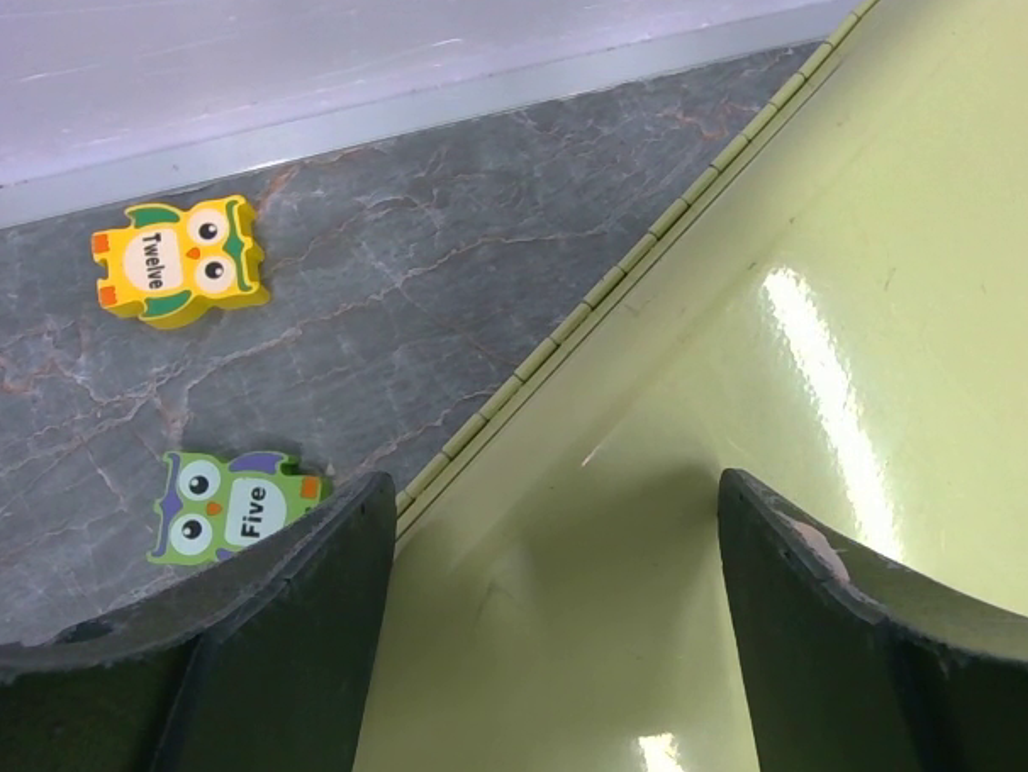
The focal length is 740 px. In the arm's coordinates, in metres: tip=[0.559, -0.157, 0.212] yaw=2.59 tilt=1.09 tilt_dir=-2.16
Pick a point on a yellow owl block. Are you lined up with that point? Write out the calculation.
Yellow owl block: pixel (180, 258)
Where the gripper would land if lowered vertically: (554, 489)
Gap right in the picture ~ -0.159 m
Gap up in the picture ~ 0.118 m
Picture right, in the arm's axes = (cos(yaw), sin(yaw)) = (cos(2.59), sin(2.59)) = (-0.852, 0.524)
Picture up, in the arm's axes = (-sin(yaw), cos(yaw)) = (-0.524, -0.852)
Move = gap right * picture right + gap up * picture up = -0.159 * (-0.852, 0.524) + 0.118 * (-0.524, -0.852) = (0.074, -0.184) m
Target = tip + move = (0.559, -0.157) + (0.074, -0.184) = (0.633, -0.341) m
Distance to move = sqrt(0.074**2 + (-0.184)**2) = 0.198 m
Lined up (within 0.02 m)? 0.198 >= 0.02, so no
